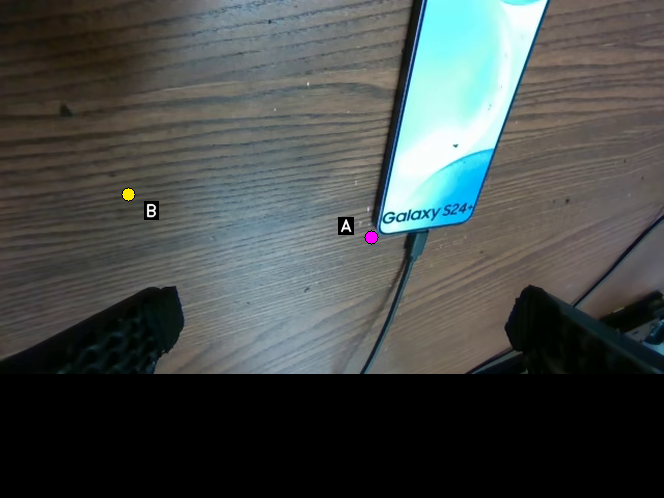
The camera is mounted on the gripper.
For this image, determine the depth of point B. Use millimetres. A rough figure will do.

roughly 153 millimetres

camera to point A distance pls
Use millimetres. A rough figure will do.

roughly 223 millimetres

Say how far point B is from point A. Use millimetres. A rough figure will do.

roughly 142 millimetres

